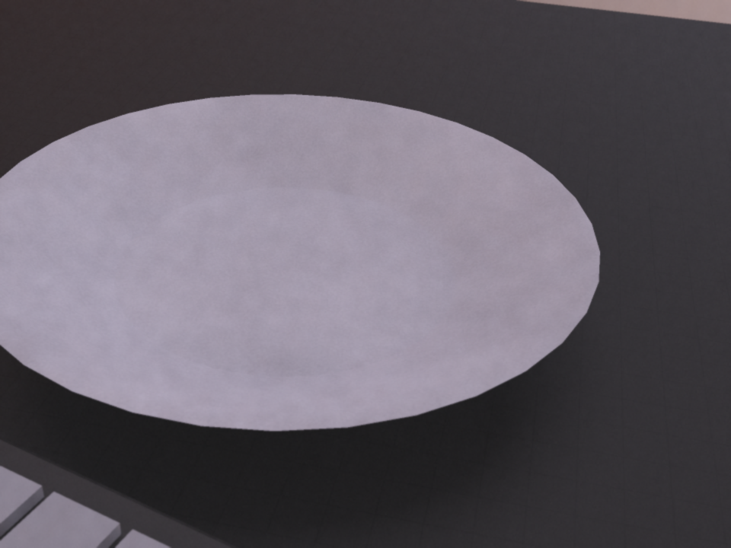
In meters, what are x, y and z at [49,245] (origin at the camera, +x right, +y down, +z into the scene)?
(-0.088, -0.008, 0.265)

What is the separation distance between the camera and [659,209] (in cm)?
32.4

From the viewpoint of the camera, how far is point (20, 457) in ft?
0.640

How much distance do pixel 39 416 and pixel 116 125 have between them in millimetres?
120

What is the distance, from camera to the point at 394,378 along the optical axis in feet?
0.742

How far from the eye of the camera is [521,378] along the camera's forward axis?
9.67 inches

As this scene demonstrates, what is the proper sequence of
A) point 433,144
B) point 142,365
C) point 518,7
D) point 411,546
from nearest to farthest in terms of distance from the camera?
point 411,546 < point 142,365 < point 433,144 < point 518,7

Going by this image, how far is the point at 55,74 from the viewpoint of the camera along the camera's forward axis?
0.397 meters

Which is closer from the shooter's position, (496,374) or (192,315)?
(496,374)

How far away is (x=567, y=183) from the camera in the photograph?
337mm

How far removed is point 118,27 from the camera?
44.8 centimetres

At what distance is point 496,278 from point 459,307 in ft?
0.049

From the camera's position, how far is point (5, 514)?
7.03 inches

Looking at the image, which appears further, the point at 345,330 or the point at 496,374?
the point at 345,330

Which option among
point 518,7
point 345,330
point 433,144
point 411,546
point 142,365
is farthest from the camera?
point 518,7

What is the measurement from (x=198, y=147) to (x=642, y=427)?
0.560 ft

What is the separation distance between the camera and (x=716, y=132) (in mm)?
379

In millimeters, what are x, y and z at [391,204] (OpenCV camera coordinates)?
(8, -23, 309)

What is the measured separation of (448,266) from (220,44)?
20.6cm

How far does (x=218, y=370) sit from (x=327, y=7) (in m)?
0.297

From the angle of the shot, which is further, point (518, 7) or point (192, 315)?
point (518, 7)

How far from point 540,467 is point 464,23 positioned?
308 mm

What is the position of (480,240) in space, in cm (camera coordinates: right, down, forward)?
(3.4, -1.0, 28.6)
